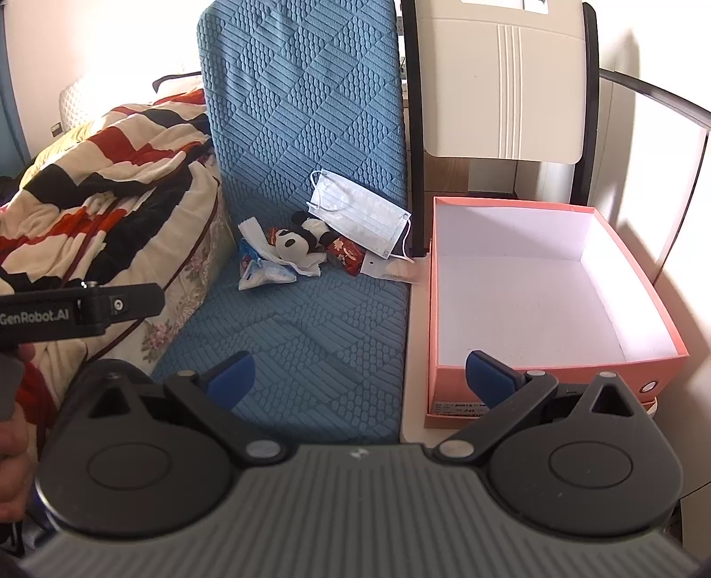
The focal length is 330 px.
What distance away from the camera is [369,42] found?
41.5 centimetres

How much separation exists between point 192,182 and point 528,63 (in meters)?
0.642

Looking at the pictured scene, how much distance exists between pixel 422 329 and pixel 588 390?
39.9 centimetres

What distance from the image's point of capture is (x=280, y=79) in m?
0.474

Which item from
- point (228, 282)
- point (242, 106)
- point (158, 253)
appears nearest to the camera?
point (158, 253)

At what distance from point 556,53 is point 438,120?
0.249 m

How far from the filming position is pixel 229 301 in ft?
1.786

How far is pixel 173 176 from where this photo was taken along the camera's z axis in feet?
1.829

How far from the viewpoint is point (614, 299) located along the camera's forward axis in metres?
0.407

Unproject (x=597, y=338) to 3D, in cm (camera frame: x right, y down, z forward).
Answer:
(35.7, 9.3, 39.7)

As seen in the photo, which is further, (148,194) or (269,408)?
(148,194)

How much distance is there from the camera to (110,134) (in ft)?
1.926

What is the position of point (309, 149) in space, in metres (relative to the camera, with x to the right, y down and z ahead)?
(-0.089, -0.222, 0.539)

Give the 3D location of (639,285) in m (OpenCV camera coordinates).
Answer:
(0.384, 0.013, 0.333)

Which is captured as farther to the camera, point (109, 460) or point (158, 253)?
point (158, 253)

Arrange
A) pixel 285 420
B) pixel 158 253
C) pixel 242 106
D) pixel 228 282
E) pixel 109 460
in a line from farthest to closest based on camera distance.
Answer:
pixel 228 282 > pixel 242 106 > pixel 158 253 > pixel 285 420 > pixel 109 460

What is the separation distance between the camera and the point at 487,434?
0.199ft

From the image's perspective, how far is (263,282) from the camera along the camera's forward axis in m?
0.528

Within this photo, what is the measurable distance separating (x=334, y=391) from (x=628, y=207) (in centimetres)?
64.2

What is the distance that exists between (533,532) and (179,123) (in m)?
1.017

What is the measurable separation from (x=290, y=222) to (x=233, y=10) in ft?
1.424

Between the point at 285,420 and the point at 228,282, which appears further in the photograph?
the point at 228,282

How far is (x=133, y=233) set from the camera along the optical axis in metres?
0.437
